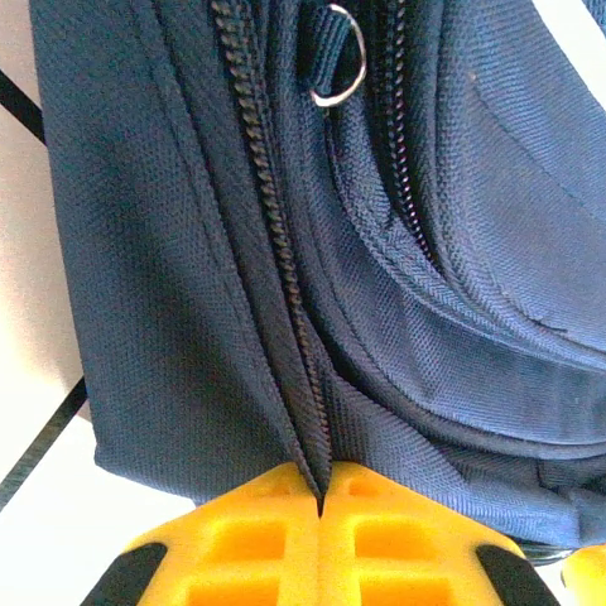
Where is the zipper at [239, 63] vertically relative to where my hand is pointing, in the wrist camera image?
Up by 7.2 centimeters

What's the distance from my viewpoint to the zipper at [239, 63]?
7.0 centimeters

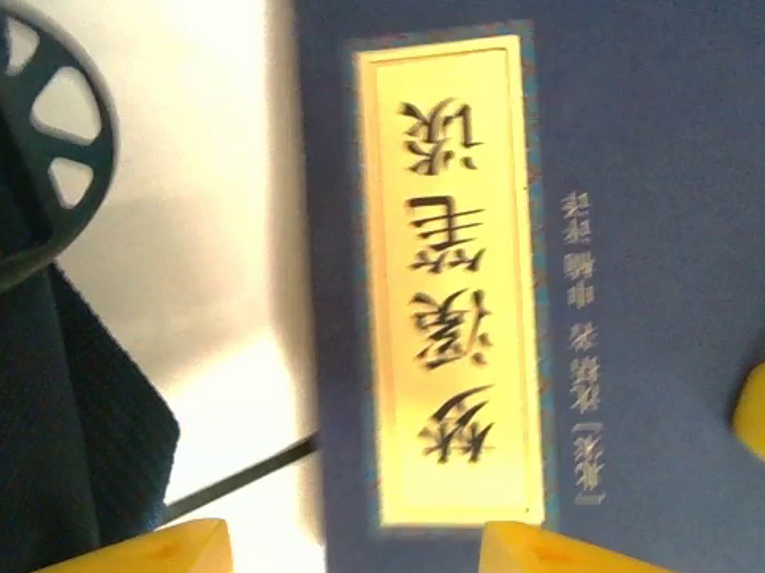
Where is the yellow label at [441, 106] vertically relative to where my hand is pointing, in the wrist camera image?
Up by 5.5 centimeters

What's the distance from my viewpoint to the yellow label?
12.4 centimeters

